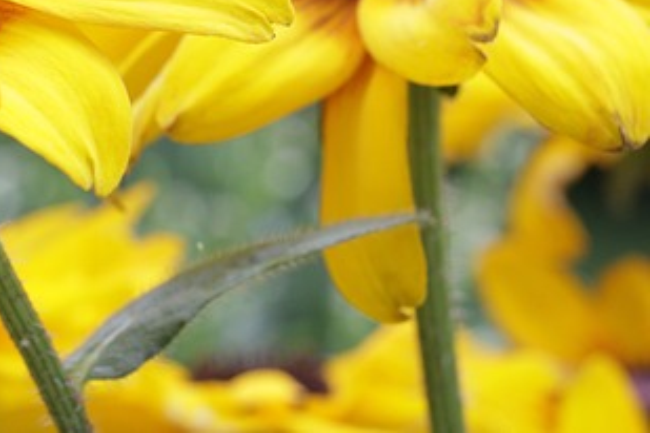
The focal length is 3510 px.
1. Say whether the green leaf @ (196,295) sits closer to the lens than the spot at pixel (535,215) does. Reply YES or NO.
YES.
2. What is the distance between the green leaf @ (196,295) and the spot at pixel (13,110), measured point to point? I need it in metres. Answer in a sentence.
The segment joining the green leaf @ (196,295) and the spot at pixel (13,110) has a length of 0.027m.
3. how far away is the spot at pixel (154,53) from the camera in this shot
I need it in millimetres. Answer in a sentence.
The estimated depth of the spot at pixel (154,53) from the camera is 346mm.
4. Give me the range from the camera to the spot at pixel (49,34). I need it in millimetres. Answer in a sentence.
The z-distance from the camera to the spot at pixel (49,34) is 305mm.
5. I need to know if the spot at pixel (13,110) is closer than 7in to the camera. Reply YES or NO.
NO.
